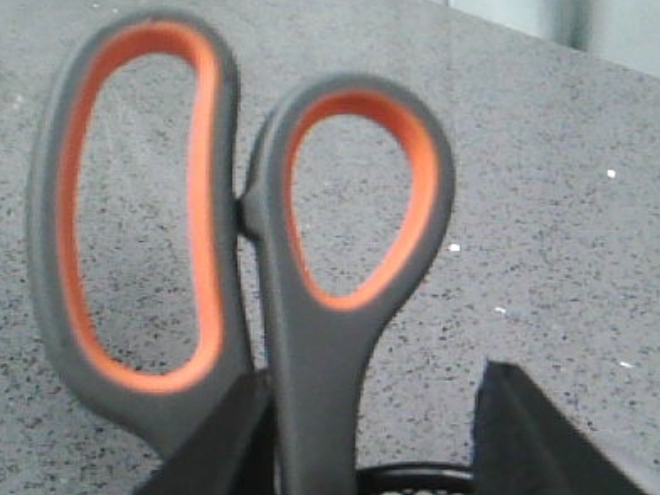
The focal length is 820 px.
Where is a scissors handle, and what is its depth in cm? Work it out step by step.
Location: (160, 406)
Edges: (125, 19), (145, 439)
Span in the image = sqrt((145 - 125)^2 + (439 - 19)^2) = 420 px
Real span ≈ 6.1 cm
Distance from the camera = focal length * real span / span in the image = 820 * 6.1 / 420 = 11.9 cm
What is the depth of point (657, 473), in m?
0.261
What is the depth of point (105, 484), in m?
0.275
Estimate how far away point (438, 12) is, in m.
0.615
